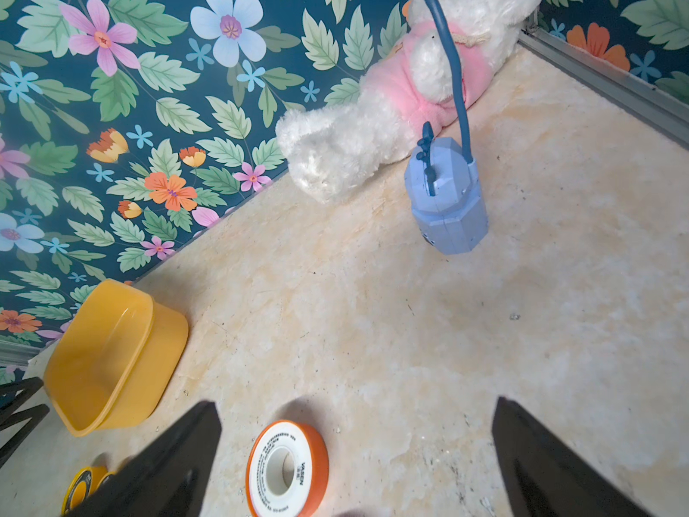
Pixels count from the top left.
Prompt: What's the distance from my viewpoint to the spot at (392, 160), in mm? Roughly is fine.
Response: 338 mm

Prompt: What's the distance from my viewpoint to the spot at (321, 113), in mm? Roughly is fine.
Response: 339 mm

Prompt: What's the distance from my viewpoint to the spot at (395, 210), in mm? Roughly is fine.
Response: 335 mm

